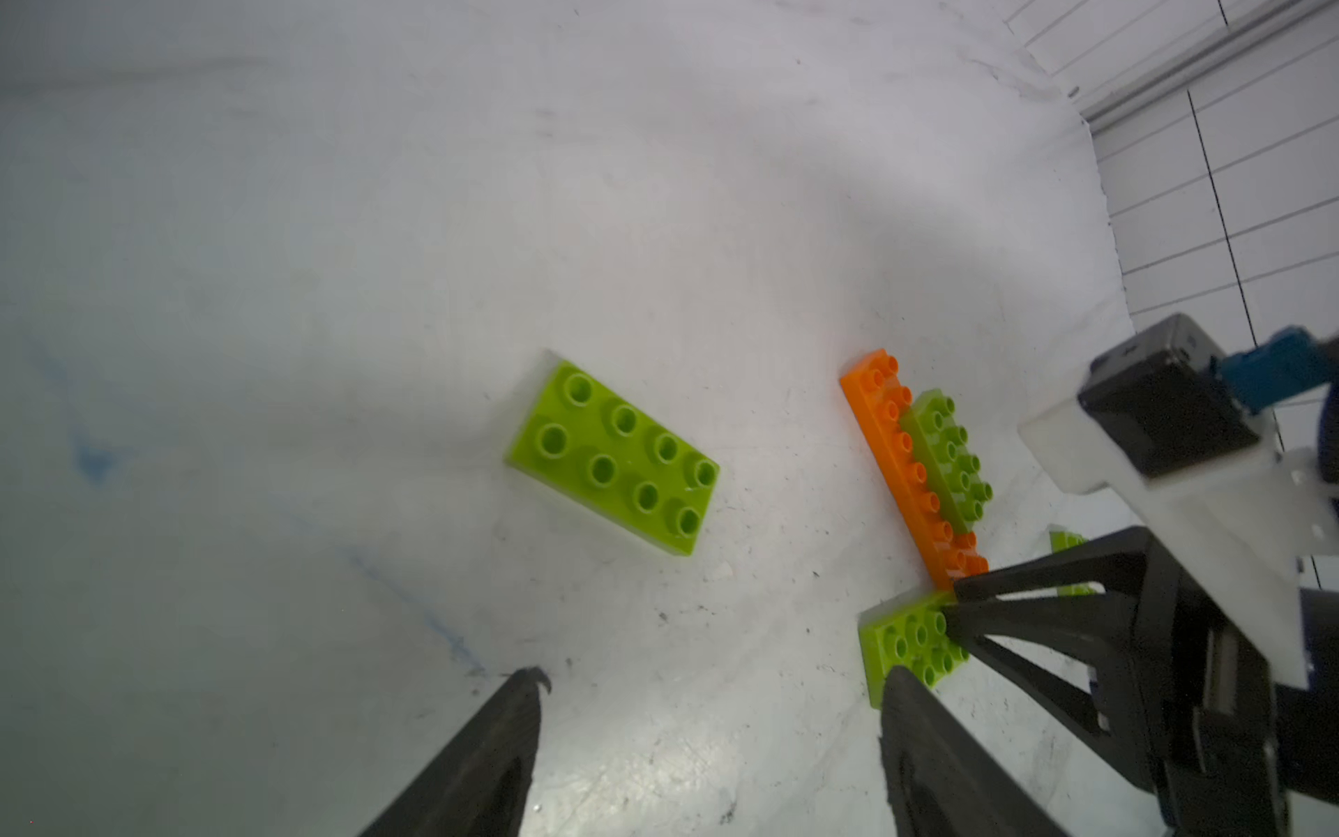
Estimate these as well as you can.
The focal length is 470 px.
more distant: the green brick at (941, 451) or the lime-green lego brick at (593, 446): the green brick
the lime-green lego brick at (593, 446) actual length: 63 mm
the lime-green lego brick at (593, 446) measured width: 32 mm
